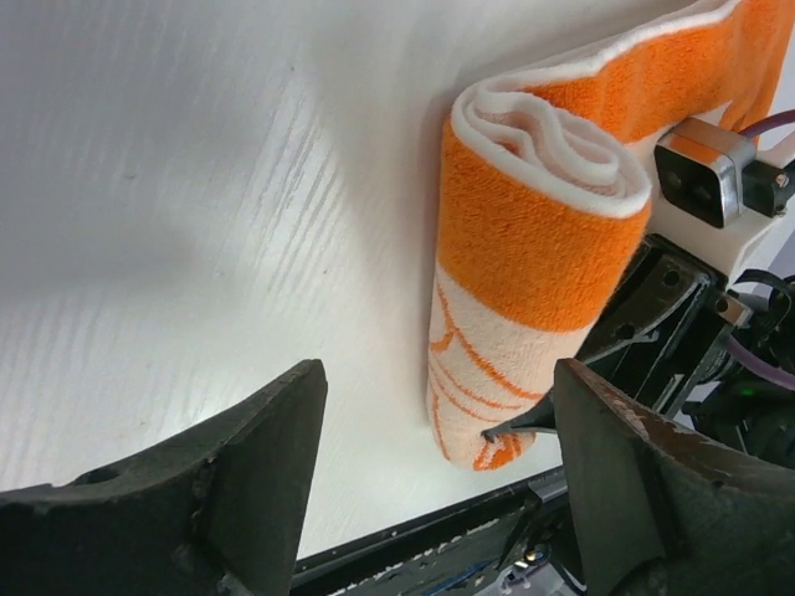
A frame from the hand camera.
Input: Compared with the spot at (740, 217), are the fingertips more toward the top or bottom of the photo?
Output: bottom
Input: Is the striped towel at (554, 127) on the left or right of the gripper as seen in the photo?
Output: right
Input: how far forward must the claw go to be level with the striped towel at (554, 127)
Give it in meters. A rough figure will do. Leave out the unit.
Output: 0.06
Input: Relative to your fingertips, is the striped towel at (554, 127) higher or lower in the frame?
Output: higher
